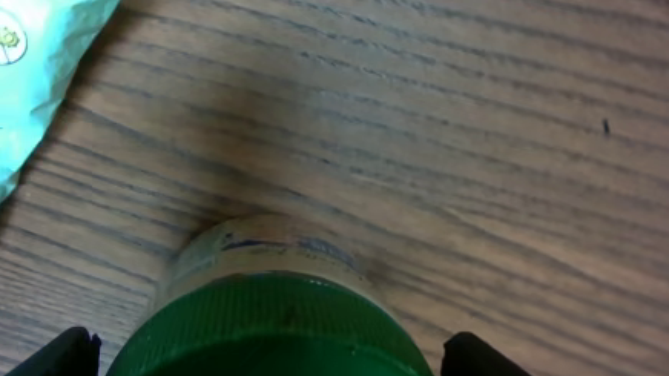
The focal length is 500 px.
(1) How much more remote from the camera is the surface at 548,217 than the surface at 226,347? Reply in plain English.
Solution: Along the depth axis, the surface at 548,217 lies beyond the surface at 226,347 by 0.099 m.
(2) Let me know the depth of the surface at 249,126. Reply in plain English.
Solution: The estimated depth of the surface at 249,126 from the camera is 0.148 m.
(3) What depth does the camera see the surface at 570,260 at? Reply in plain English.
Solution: The surface at 570,260 has a depth from the camera of 0.170 m.
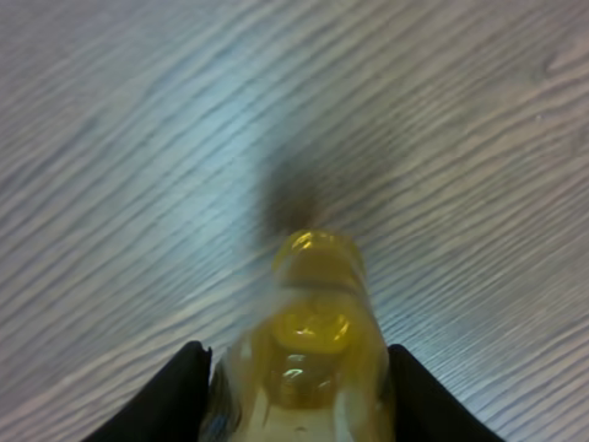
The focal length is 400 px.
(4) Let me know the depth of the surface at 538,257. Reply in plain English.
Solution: The estimated depth of the surface at 538,257 from the camera is 0.257 m.
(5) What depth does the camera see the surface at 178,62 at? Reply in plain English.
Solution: The surface at 178,62 has a depth from the camera of 0.228 m.
